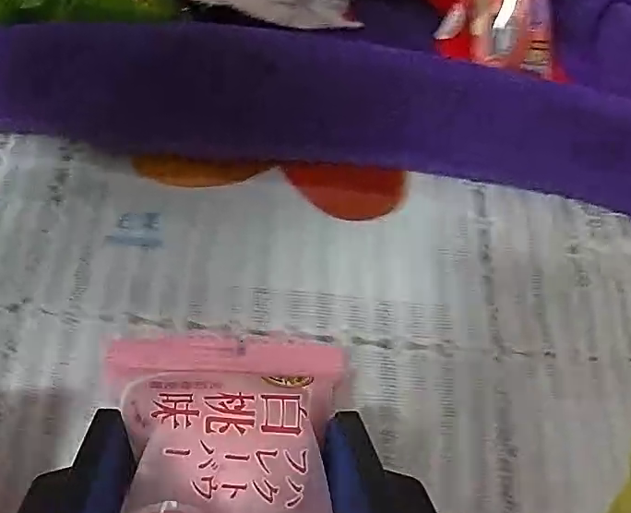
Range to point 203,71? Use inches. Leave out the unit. 5.4
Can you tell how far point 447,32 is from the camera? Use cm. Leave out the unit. 18.2
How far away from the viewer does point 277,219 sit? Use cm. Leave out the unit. 15.2
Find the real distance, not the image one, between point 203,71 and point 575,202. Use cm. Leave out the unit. 12.0
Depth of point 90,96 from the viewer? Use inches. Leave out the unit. 5.5
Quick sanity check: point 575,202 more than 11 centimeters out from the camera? yes
